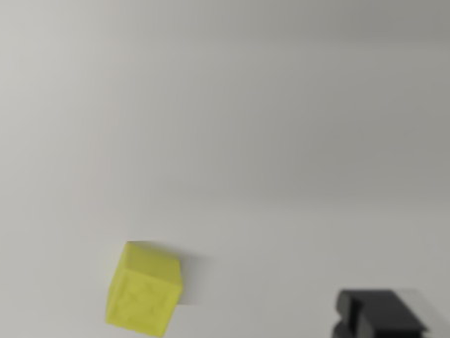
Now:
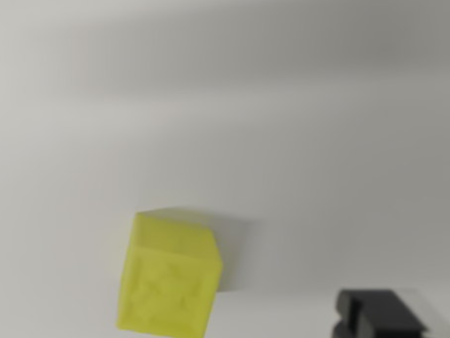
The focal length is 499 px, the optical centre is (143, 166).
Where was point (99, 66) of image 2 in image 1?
[114, 139]
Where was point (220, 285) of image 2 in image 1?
[180, 300]
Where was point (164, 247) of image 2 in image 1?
[144, 270]
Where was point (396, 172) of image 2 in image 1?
[311, 235]
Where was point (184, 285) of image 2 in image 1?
[154, 298]
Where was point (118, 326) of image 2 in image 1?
[105, 321]
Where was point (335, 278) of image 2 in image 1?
[262, 304]
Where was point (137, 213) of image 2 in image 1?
[127, 242]
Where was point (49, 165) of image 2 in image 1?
[70, 201]
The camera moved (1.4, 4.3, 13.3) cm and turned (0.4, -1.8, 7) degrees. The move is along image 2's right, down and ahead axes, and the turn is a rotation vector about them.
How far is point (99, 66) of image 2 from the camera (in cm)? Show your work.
Match in image 1: (114, 139)
Lens distortion: small
Corrected for the turn = (114, 139) rotated by (-0.4, 1.8, -7) degrees = (127, 145)
Parallax in y = 145 - 66 = 79 px
Pixels from centre = 145 - 166 = -21 px
Depth = (focal length * move down - pixels from centre * move ahead) / parallax = (499 * 4.3 - (-21) * 13.3) / 79 = (2145.7 - (-279.3)) / 79 = 2425 / 79 = 30.7 cm
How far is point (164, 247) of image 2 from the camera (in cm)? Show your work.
Match in image 1: (144, 270)
Lens distortion: small
Corrected for the turn = (144, 270) rotated by (-0.4, 1.8, -7) degrees = (173, 272)
Parallax in y = 272 - 247 = 25 px
Pixels from centre = 272 - 166 = 106 px
Depth = (focal length * move down - pixels from centre * move ahead) / parallax = (499 * 4.3 - 106 * 13.3) / 25 = (2145.7 - 1409.8) / 25 = 735.9 / 25 = 29.4 cm
